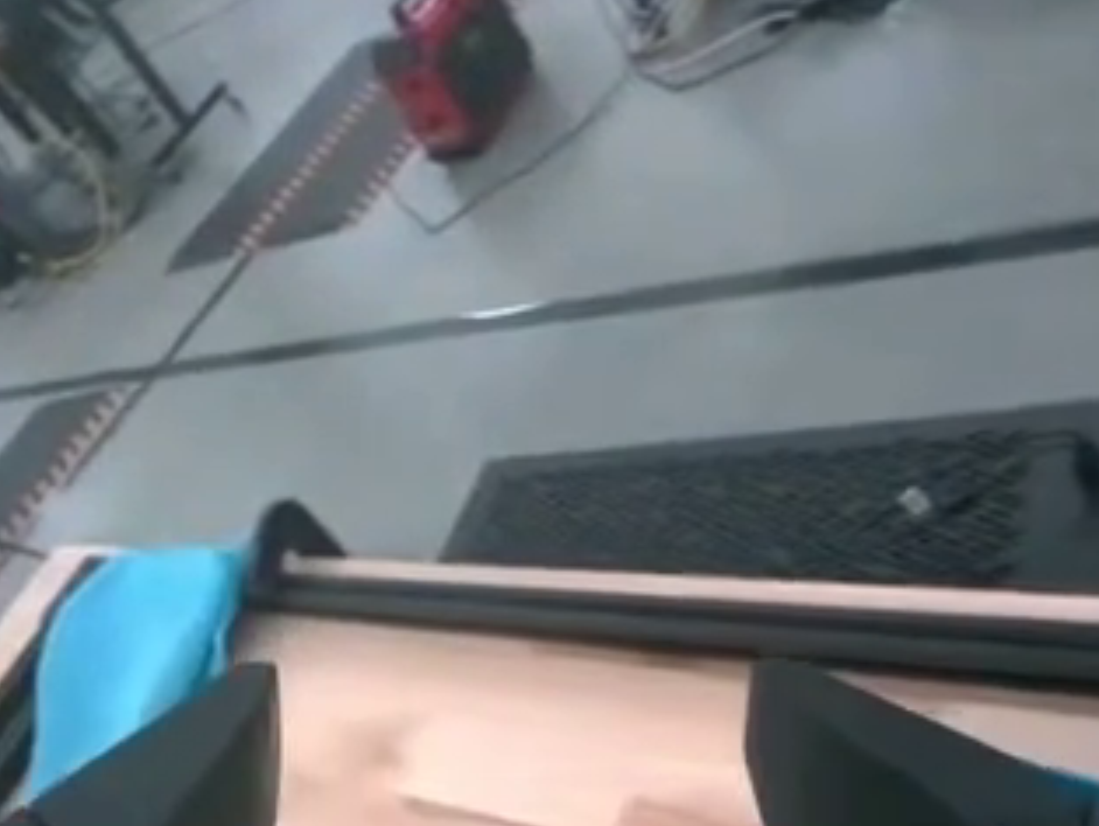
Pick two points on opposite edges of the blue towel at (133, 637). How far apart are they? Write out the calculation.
True size: about 17.5 cm
Edges: (36, 703), (251, 559)
Size in pixels = sqrt((251 - 36)^2 + (703 - 559)^2) = 259 px
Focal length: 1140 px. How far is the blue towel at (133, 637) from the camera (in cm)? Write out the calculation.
Depth = focal length * true size / size in pixels = 1140 * 17.5 / 259 = 77.0 cm
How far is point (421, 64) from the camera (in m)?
3.02
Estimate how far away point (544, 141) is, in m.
3.04
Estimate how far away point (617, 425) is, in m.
2.08
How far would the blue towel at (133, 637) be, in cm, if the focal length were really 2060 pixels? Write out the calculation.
Depth = focal length * true size / size in pixels = 2060 * 17.5 / 259 = 139.2 cm
